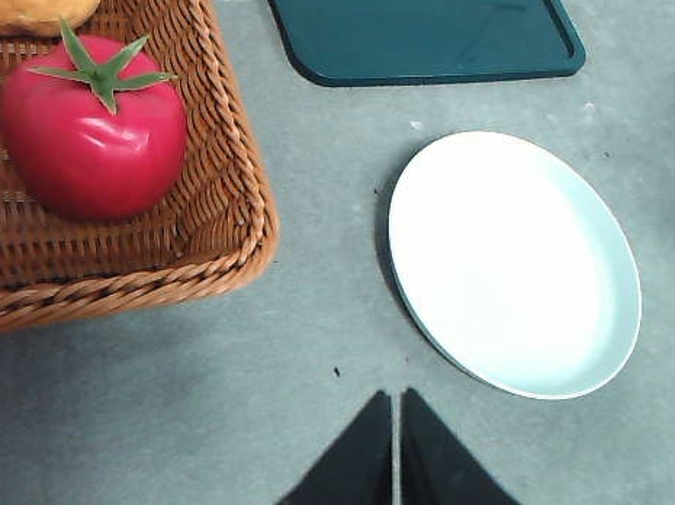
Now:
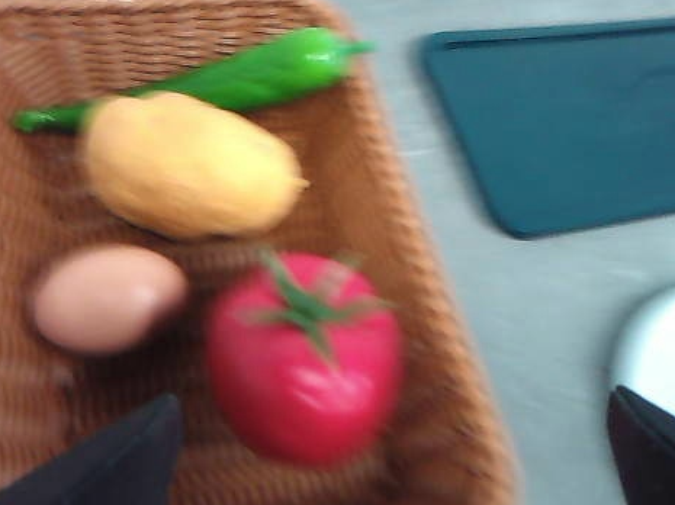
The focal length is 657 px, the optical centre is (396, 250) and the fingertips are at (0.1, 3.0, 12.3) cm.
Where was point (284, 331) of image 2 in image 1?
[73, 88]
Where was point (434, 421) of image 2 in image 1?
[213, 194]
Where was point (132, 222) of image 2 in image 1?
out of view
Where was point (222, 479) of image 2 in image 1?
[14, 234]
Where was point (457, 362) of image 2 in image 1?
[234, 141]
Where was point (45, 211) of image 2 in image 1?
out of view
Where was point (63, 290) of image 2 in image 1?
out of view
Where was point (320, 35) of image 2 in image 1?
out of view
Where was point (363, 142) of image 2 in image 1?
out of view
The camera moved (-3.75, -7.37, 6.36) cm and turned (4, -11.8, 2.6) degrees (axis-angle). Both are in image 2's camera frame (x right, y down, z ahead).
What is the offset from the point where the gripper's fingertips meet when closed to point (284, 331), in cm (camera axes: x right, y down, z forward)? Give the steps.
Match in image 1: (73, 88)
Lens distortion: small
With the camera's turn undone = (73, 88) rotated by (-4, 11.8, -2.6) degrees = (225, 157)
Shift in y = 157 - 331 = -174 px
Pixels from centre = 157 - 250 = -93 px
Depth = (focal length · move down - pixels from centre · move ahead) / shift = (657 · (-7.37) - (-93) · 6.36) / (-174) = (-4842.09 - (-591.48)) / (-174) = -4250.61 / (-174) = 24.4 cm
Right of the camera = (x - centre x) · depth / focal length = (284 - 396) · 24.4 / 657 = -4.2 cm
Down from the camera = (y - centre y) · depth / focal length = (331 - 250) · 24.4 / 657 = 3.0 cm
From the fingertips = (right, down, depth) - fingertips = (-4.2, 3.0, 24.4) - (0.1, 3.0, 12.3) = (-4.3, 0.0, 12.1) cm
Between the fingers? no
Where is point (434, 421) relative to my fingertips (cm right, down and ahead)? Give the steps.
Match in image 1: (213, 194)
Lens distortion: small
With the camera's turn undone = (213, 194) rotated by (-4, 11.8, -2.6) degrees = (352, 246)
Shift in y = 246 - 421 = -175 px
Pixels from centre = 246 - 250 = -4 px
Depth = (focal length · move down - pixels from centre · move ahead) / shift = (657 · (-7.37) - (-4) · 6.36) / (-175) = (-4842.09 - (-25.44)) / (-175) = -4816.65 / (-175) = 27.5 cm
Right of the camera = (x - centre x) · depth / focal length = (434 - 396) · 27.5 / 657 = 1.6 cm
Down from the camera = (y - centre y) · depth / focal length = (421 - 250) · 27.5 / 657 = 7.2 cm
From the fingertips = (right, down, depth) - fingertips = (1.6, 7.2, 27.5) - (0.1, 3.0, 12.3) = (1.5, 4.2, 15.2) cm
Between the fingers? no
